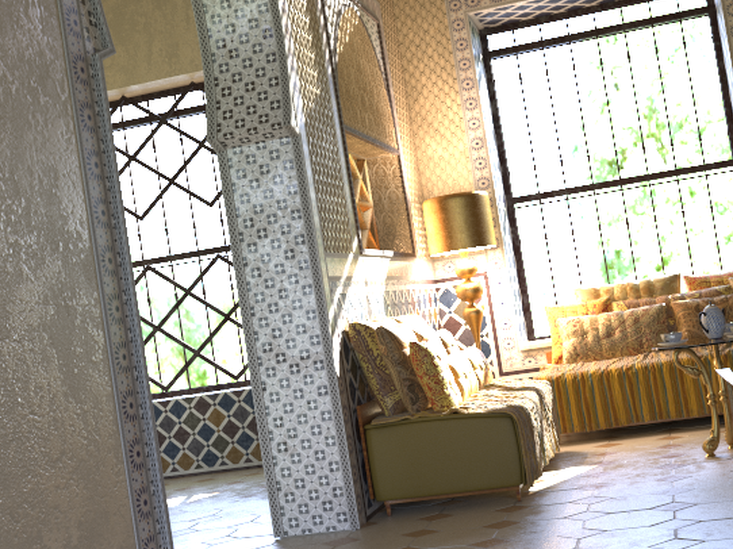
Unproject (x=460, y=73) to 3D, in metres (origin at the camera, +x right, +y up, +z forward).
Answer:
(1.10, 2.36, 14.09)

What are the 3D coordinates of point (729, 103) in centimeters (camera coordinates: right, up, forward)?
(431, 203, 1429)

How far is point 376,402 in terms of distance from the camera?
401 inches

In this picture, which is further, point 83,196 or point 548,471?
point 548,471

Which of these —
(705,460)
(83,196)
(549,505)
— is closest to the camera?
(83,196)

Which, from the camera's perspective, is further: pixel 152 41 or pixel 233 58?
pixel 152 41

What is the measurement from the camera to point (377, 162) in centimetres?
1287

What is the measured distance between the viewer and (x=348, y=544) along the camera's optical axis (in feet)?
28.6

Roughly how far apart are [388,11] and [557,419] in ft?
16.8

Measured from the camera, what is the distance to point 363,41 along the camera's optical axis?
483 inches

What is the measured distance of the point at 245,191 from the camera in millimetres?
9445

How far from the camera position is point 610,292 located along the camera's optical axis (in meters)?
13.4

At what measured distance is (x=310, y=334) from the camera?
9.32m

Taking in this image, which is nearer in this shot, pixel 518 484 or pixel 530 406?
pixel 518 484

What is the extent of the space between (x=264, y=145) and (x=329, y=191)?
0.85 meters

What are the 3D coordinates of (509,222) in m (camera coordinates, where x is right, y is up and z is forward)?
(1.76, 0.64, 14.87)

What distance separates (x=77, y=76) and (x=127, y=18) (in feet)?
31.9

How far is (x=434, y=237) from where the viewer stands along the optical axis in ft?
43.0

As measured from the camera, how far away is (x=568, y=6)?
571 inches

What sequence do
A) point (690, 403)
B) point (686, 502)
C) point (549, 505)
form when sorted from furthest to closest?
point (690, 403)
point (549, 505)
point (686, 502)

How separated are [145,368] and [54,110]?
134 centimetres

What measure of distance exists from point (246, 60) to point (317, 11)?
146cm

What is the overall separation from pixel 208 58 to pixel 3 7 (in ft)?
14.2
